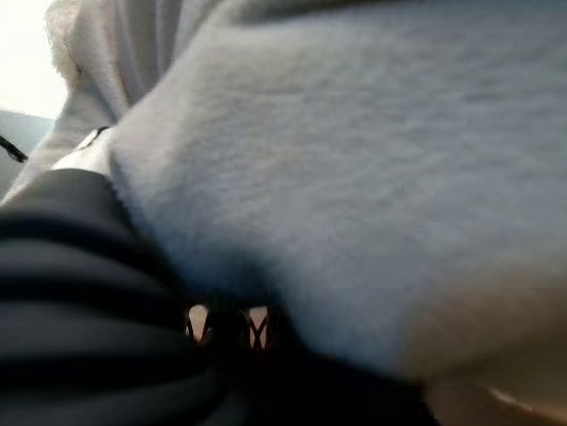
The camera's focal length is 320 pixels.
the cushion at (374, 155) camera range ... 53 mm
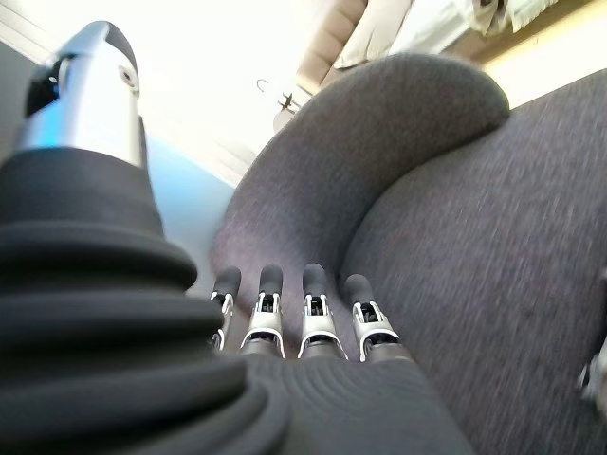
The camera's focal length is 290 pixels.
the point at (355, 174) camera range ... 899 mm
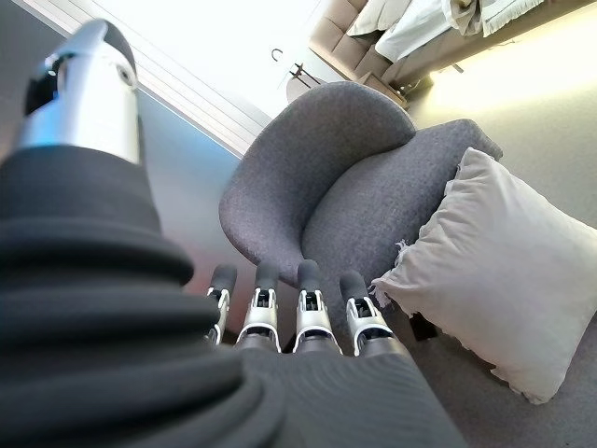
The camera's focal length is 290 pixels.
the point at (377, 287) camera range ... 683 mm
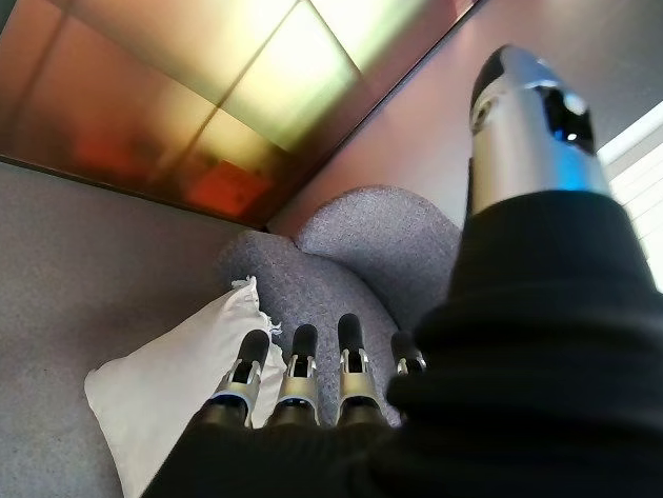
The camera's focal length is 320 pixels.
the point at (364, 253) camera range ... 1103 mm
